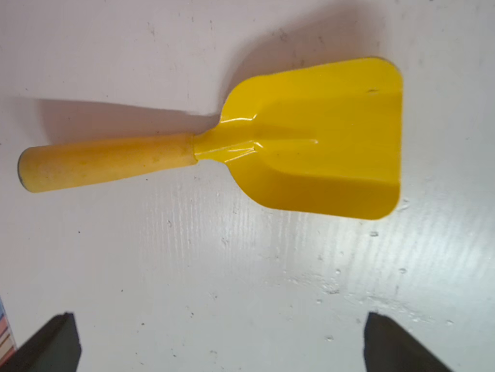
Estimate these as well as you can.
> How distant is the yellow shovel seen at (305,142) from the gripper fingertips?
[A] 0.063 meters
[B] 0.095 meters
B
